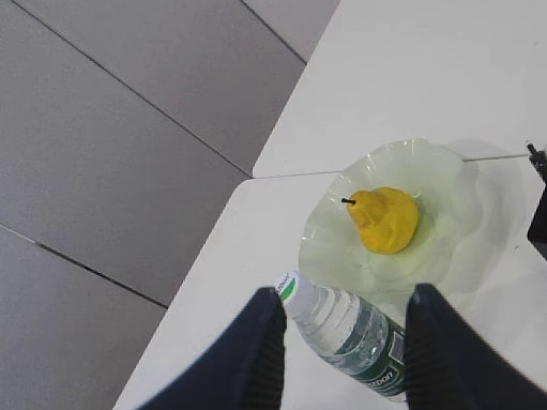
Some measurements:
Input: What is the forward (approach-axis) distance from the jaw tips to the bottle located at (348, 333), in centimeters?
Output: About 22.3 centimeters
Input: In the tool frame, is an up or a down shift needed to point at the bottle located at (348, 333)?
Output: Down
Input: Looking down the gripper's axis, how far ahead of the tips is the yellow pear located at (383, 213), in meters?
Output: About 0.394 meters
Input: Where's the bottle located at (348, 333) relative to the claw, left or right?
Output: Right
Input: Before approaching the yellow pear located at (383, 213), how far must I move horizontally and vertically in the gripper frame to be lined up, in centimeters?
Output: Right: 5.3 centimeters; down: 17.9 centimeters
